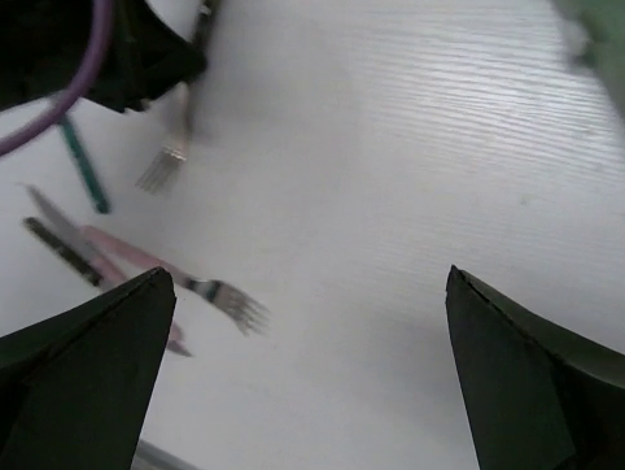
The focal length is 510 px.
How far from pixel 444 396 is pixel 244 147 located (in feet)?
0.795

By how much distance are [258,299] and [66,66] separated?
216mm

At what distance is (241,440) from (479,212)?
27.4 centimetres

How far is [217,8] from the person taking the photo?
1.345ft

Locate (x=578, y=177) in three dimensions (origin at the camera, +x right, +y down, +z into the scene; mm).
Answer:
(166, -36, 307)

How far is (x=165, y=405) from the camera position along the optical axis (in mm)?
470

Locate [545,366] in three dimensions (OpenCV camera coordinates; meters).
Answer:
(0.038, 0.021, 0.081)

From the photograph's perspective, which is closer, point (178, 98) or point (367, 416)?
point (367, 416)

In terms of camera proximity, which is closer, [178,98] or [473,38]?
[473,38]

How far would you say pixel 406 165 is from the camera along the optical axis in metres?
0.354

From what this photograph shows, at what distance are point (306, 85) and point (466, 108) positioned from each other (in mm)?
121

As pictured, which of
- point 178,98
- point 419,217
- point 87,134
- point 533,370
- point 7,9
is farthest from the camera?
point 87,134

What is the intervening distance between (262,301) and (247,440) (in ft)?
0.399

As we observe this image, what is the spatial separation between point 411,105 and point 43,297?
1.379 ft

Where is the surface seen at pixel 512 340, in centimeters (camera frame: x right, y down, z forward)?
(3.8, 2.0, 9.5)

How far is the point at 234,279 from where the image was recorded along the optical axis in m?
0.425

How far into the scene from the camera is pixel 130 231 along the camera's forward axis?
472 millimetres

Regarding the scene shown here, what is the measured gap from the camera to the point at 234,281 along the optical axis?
425mm

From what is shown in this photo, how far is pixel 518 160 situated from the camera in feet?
1.056

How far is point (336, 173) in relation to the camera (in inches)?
14.88

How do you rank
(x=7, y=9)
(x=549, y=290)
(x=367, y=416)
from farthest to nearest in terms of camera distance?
(x=367, y=416) → (x=549, y=290) → (x=7, y=9)

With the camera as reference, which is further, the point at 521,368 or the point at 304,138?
the point at 304,138

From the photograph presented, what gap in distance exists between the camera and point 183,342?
45.4cm
